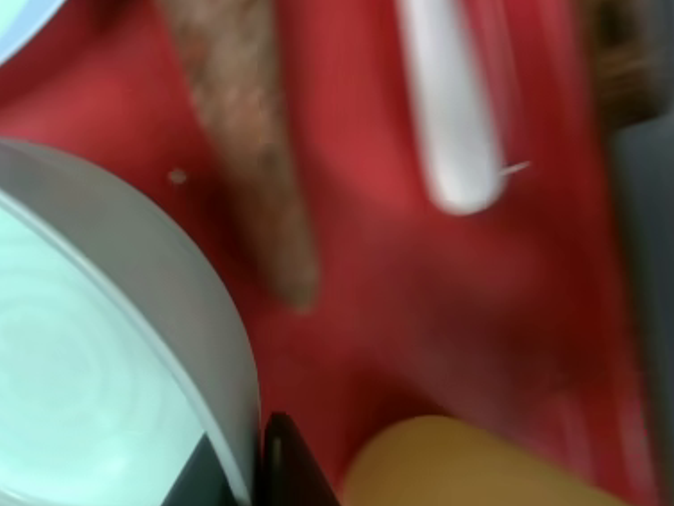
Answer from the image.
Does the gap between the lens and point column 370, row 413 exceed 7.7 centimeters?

yes

